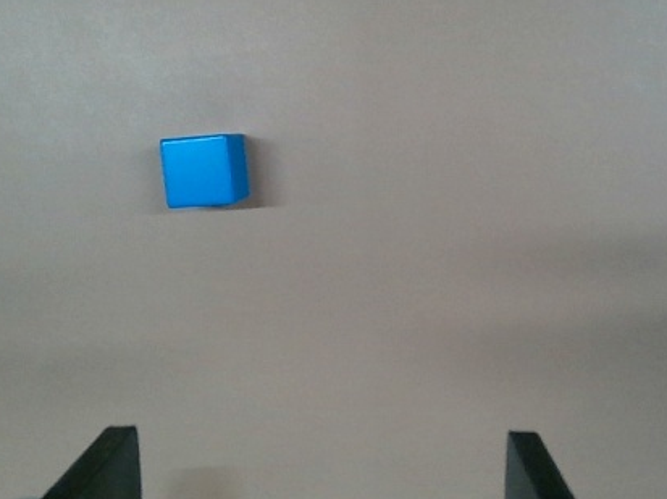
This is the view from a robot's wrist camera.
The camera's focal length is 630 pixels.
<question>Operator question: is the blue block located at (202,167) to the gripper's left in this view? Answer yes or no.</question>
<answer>Yes</answer>
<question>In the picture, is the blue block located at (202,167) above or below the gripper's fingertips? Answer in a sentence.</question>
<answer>The blue block located at (202,167) appears above the gripper's fingertips in the picture.</answer>
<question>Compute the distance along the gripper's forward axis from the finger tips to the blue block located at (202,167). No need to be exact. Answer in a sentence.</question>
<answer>Along the tool axis, the blue block located at (202,167) sits beyond the tool tip by 29 centimeters.</answer>
